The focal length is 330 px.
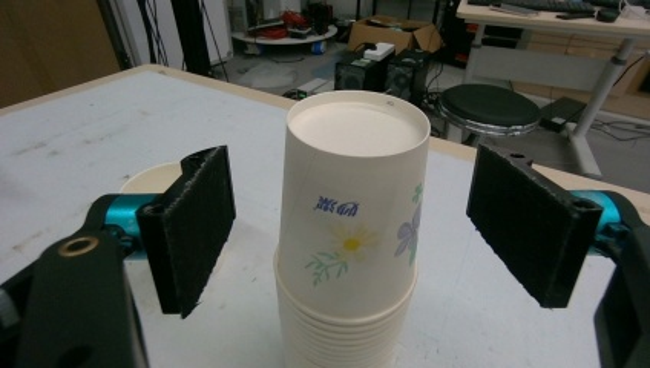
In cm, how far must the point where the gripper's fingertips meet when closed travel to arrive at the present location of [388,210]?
1.4

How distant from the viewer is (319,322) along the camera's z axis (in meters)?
0.147

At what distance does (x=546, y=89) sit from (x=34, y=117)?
8.398ft

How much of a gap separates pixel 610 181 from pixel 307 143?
1892 mm

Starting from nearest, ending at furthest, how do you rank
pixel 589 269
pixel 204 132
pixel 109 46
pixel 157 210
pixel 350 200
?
pixel 157 210 < pixel 350 200 < pixel 589 269 < pixel 204 132 < pixel 109 46

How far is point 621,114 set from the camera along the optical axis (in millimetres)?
1918

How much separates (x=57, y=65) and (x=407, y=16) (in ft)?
9.234

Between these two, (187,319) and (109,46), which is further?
(109,46)

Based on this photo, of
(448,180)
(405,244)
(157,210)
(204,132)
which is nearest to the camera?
(157,210)

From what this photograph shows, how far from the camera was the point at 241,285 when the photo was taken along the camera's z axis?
27.0 cm

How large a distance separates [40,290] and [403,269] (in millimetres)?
119

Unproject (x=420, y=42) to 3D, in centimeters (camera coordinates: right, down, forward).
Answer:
(71.8, -106.0, 246.6)

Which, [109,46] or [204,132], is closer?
[204,132]

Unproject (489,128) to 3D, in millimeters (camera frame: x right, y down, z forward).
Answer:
(498, -170, 997)

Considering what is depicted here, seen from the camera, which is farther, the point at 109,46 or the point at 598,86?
the point at 109,46

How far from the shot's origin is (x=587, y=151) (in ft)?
5.098

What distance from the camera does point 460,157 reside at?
16.90 inches

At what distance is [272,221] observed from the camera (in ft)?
1.083

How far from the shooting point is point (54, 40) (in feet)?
4.951

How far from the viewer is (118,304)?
0.173ft

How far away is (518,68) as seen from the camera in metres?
1.588

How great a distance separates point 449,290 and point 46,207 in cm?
39.9

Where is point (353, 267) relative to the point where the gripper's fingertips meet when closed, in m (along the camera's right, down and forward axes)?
(0.002, 0.024, 0.015)

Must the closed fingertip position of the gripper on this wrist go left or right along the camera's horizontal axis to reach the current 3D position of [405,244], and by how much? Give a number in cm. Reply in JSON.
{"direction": "right", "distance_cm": 2.3}

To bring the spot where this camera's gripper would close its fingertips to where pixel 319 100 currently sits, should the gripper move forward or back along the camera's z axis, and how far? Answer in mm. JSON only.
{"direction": "forward", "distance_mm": 28}

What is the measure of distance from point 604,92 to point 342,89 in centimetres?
116.9

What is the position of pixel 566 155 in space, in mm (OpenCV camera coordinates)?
(1234, -147, 1682)
